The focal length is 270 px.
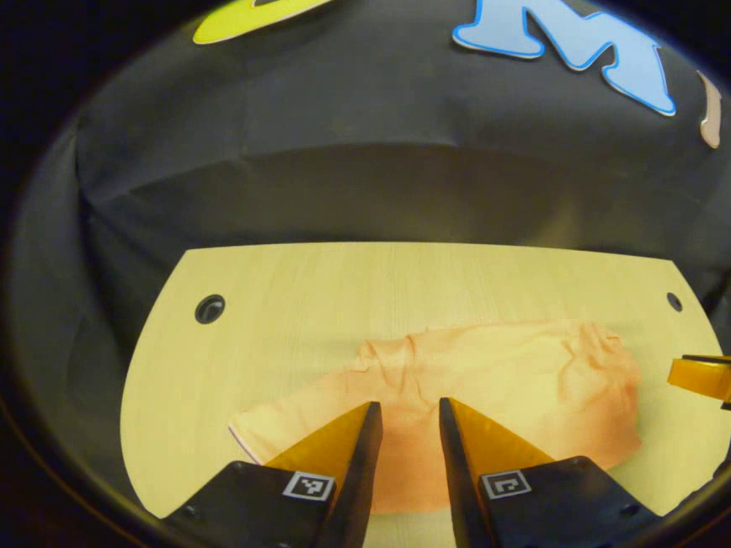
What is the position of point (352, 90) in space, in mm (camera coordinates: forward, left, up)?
(290, 32, 286)

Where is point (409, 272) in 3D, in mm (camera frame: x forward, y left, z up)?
(408, -67, 3)

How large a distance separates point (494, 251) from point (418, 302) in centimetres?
19.1

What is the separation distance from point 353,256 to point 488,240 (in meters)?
0.238

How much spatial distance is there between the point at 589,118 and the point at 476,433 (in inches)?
17.95

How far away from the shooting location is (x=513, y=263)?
1.343 ft

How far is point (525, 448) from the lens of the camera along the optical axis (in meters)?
0.072

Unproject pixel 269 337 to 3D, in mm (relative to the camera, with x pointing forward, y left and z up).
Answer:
(335, 130, -94)

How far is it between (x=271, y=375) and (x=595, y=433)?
408 mm

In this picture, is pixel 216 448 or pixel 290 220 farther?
pixel 290 220

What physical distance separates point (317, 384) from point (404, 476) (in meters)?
0.148

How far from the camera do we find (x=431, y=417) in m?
0.239

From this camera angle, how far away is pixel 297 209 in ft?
1.415

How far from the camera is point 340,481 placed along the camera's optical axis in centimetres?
6.4

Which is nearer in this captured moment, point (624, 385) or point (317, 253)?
point (624, 385)

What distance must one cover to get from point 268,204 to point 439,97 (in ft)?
1.066

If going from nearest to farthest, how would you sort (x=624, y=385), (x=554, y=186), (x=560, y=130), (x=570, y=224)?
1. (x=624, y=385)
2. (x=560, y=130)
3. (x=554, y=186)
4. (x=570, y=224)

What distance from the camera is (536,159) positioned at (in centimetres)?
30.1

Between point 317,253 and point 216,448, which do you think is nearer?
point 216,448

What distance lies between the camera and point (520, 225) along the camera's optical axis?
0.404 m

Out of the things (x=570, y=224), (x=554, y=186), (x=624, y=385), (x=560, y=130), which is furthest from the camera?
(x=570, y=224)

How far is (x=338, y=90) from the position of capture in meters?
0.291

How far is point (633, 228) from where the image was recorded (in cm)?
34.5
